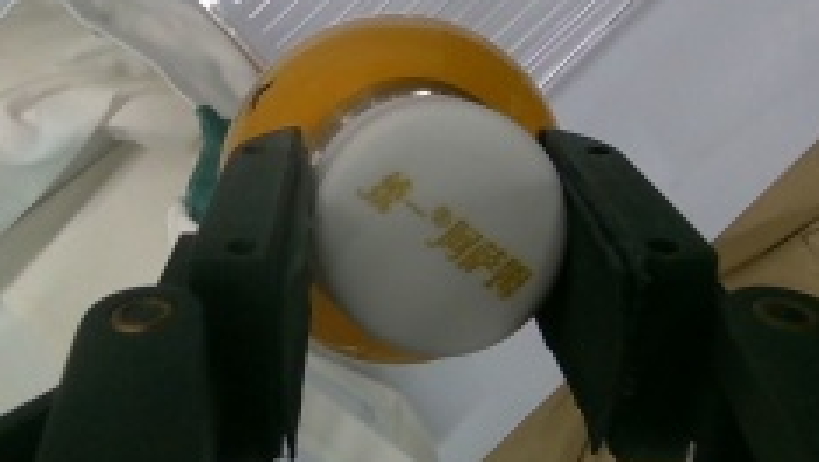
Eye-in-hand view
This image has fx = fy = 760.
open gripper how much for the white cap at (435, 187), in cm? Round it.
3 centimetres
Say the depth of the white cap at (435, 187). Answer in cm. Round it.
9 centimetres
